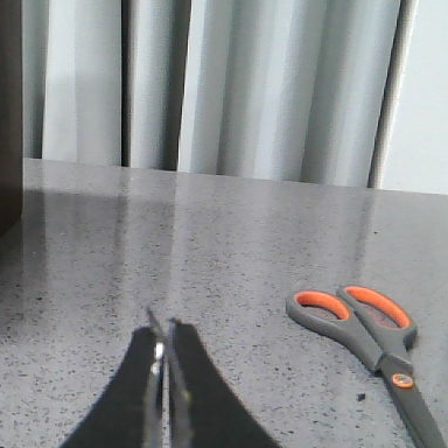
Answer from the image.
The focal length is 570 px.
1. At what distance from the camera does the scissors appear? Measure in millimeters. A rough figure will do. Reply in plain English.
That's 330 mm.
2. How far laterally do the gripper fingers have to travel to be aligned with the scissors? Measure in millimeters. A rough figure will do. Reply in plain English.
127 mm right to line up with the scissors.
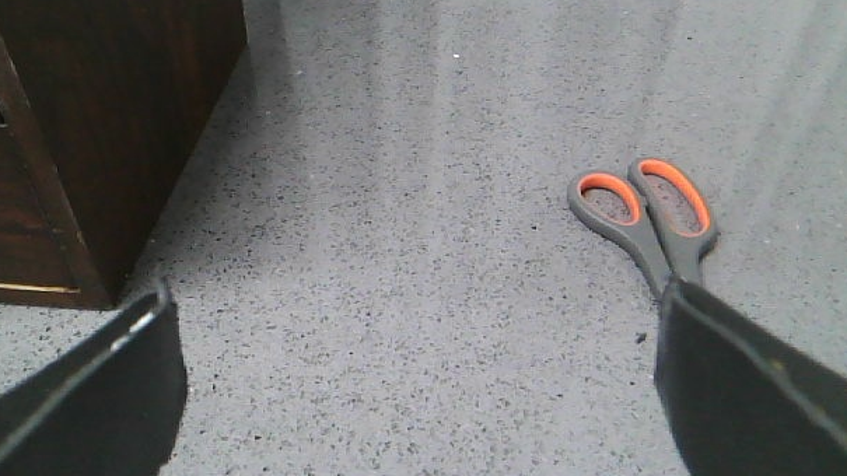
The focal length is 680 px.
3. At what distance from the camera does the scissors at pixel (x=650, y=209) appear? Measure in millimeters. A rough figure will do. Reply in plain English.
That's 390 mm.
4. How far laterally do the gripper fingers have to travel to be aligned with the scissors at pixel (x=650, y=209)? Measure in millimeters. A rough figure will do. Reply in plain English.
131 mm right to line up with the scissors at pixel (x=650, y=209).
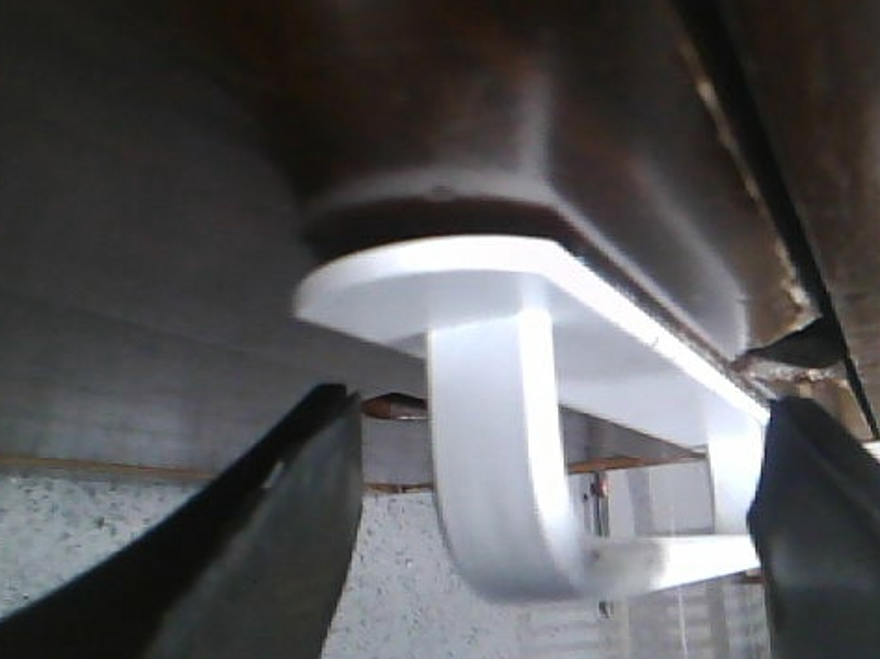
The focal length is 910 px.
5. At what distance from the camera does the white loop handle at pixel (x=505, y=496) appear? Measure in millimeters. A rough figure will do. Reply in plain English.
That's 103 mm.
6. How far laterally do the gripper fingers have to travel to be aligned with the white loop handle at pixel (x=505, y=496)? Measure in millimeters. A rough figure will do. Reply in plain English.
7 mm left to line up with the white loop handle at pixel (x=505, y=496).
